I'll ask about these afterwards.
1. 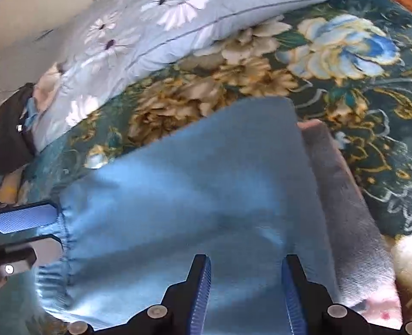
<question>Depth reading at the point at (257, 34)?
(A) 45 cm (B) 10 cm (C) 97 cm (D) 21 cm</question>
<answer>A</answer>
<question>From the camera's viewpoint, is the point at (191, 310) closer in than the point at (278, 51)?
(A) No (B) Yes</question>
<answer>B</answer>
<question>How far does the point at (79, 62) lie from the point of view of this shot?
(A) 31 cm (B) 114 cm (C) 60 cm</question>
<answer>C</answer>
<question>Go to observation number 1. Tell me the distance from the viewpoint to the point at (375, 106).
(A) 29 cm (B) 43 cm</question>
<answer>A</answer>
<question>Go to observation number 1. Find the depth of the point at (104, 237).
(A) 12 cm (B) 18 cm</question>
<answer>B</answer>
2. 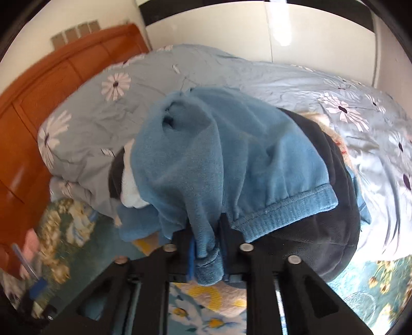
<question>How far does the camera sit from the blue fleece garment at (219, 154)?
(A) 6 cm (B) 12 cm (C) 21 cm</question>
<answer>B</answer>
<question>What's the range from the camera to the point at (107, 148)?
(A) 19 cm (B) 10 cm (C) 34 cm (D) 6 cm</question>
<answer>C</answer>
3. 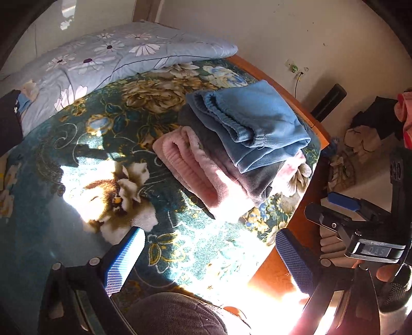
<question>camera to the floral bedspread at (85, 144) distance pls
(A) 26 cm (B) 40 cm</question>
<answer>A</answer>
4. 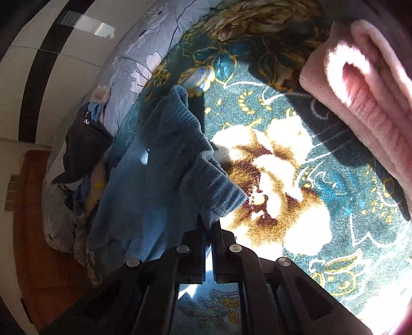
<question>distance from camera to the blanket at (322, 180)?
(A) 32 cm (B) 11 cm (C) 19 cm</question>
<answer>B</answer>
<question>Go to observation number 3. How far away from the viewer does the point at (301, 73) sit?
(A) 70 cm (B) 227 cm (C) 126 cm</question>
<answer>C</answer>
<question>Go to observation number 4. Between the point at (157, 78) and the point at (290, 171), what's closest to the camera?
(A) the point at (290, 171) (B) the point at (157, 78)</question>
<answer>A</answer>
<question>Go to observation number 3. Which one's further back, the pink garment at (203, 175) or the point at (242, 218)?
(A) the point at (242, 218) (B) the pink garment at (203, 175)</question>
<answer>A</answer>
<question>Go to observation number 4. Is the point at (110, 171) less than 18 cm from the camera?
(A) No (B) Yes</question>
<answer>A</answer>
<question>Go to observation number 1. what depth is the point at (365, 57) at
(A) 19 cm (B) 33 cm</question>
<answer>B</answer>
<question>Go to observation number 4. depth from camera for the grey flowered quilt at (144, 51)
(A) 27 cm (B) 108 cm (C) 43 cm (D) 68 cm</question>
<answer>A</answer>
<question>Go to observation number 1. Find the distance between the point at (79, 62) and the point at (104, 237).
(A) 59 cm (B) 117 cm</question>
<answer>A</answer>
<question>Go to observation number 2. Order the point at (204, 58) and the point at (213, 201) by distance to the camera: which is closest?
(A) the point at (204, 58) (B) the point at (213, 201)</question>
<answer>B</answer>
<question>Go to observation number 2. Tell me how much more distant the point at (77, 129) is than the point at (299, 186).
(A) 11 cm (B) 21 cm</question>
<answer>B</answer>
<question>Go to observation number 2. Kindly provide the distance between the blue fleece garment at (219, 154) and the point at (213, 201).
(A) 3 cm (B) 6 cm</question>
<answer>A</answer>
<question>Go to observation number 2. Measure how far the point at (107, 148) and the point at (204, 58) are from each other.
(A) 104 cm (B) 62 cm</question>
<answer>B</answer>
